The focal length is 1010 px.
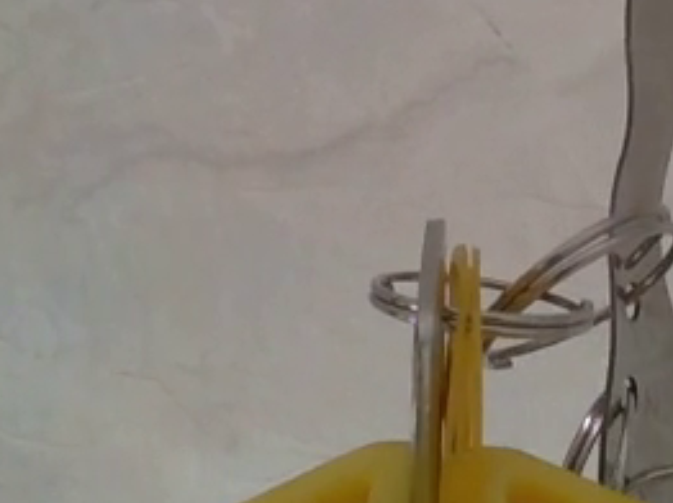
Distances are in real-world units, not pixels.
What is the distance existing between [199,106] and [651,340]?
263mm

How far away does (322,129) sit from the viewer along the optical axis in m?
0.480

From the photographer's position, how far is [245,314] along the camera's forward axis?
0.510 meters

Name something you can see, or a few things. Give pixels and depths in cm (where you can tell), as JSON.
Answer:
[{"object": "small split ring", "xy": [574, 270]}, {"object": "tiny gold-headed key", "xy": [461, 327], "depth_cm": 8.1}]

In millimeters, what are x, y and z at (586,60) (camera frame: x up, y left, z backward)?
(78, -102, -399)

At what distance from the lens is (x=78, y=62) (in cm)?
58.7

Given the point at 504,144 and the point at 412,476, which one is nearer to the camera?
the point at 412,476

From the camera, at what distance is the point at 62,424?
59.1 cm

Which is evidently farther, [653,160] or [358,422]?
[358,422]

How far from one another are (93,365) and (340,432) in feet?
0.555

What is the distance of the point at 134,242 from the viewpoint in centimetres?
55.7

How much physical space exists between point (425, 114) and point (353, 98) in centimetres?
4.1

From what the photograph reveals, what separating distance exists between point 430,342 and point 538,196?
0.344 meters

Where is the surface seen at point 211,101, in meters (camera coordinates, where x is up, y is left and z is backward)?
(0.078, 0.064, -0.524)

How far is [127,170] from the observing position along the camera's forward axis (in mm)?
561

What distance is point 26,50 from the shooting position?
61.5 centimetres

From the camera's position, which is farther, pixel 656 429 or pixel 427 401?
pixel 656 429

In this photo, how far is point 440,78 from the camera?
1.446ft
